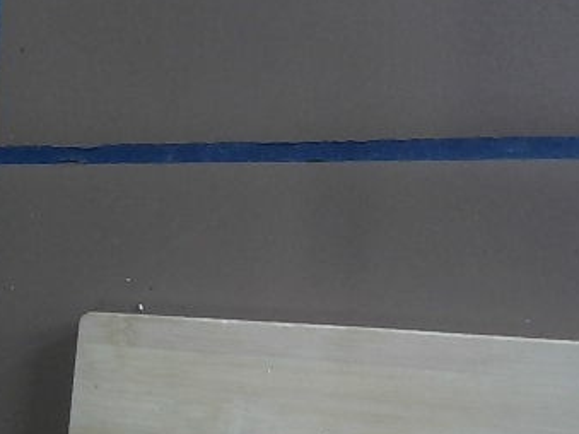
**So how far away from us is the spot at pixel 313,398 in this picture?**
It's about 13.6 inches away.

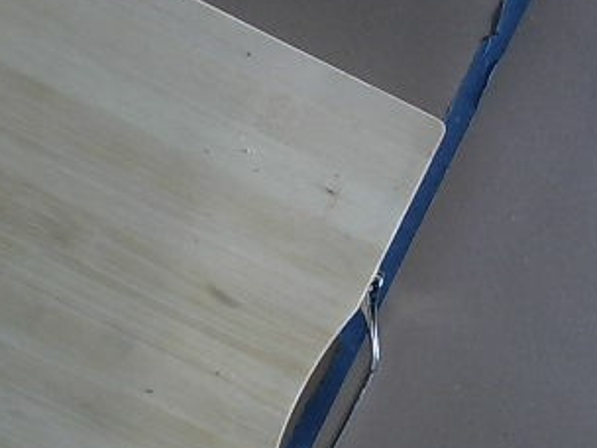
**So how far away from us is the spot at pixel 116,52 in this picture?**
It's about 13.9 inches away.

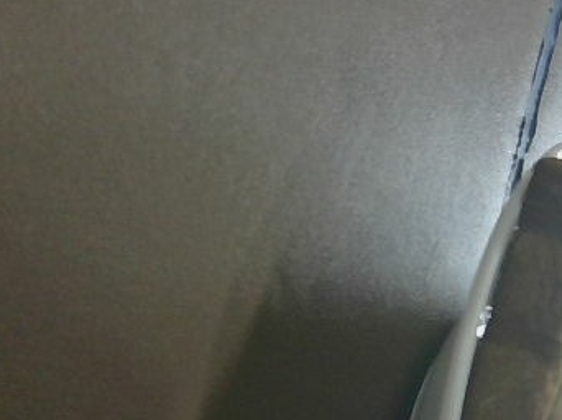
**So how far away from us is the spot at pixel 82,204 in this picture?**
It's about 4.8 inches away.

